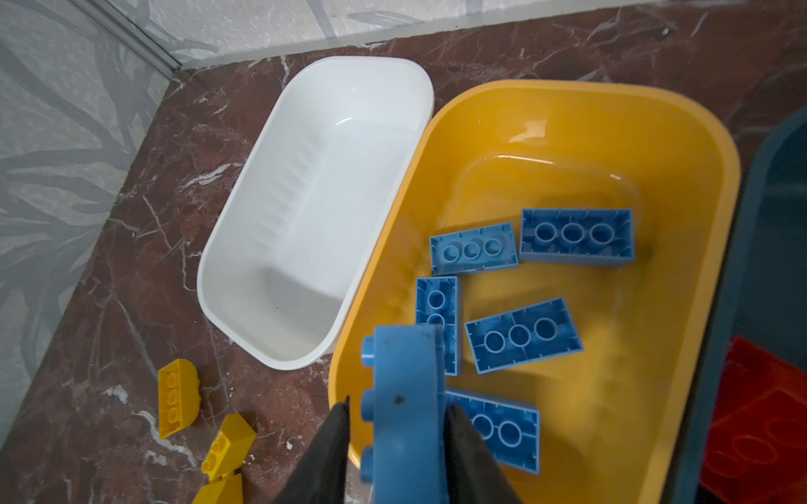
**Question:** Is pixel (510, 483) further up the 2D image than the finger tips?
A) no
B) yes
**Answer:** A)

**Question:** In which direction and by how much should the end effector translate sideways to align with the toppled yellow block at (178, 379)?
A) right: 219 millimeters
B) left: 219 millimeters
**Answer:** B)

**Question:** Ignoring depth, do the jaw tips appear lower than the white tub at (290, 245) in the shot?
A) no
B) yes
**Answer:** B)

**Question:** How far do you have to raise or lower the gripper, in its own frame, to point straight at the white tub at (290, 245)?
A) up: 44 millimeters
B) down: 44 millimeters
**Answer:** B)

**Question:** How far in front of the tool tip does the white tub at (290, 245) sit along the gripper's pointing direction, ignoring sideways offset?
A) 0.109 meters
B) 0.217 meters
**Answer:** B)

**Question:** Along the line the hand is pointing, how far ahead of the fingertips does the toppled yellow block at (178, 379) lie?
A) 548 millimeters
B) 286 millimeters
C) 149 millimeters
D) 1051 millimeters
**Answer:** C)

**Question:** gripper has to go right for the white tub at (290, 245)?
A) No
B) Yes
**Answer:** A)

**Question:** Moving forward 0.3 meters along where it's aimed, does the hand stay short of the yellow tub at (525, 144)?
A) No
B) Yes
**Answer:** A)

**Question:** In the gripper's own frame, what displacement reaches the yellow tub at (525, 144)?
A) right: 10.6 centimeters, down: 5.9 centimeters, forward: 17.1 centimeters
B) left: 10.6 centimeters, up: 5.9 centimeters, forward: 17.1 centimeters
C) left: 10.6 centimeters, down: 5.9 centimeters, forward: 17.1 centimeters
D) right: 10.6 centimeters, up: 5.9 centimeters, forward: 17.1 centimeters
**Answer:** D)

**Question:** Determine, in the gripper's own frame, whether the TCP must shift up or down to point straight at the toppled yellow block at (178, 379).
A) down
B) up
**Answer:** A)

